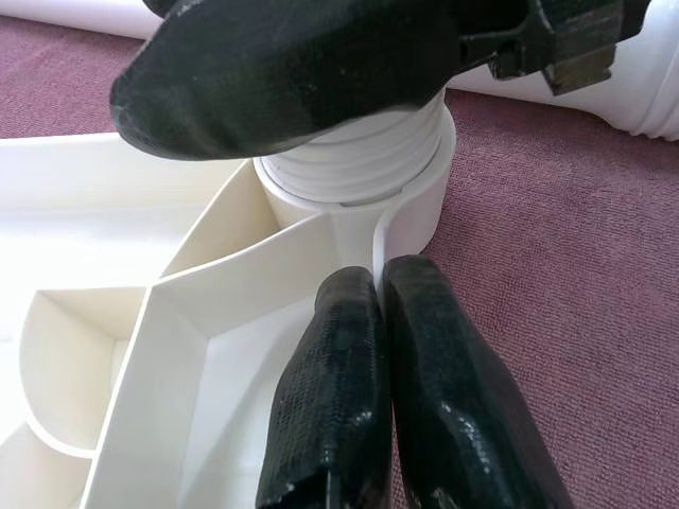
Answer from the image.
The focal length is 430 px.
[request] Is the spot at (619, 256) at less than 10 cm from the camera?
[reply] no
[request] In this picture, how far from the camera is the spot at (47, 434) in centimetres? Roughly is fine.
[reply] 11 cm
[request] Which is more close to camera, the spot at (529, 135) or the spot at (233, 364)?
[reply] the spot at (233, 364)
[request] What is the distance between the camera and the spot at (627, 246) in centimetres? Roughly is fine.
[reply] 14 cm
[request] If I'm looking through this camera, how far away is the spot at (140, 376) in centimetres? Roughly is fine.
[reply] 11 cm
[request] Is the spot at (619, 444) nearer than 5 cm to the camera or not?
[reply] no
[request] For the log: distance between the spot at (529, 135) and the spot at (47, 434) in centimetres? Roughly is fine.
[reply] 19 cm
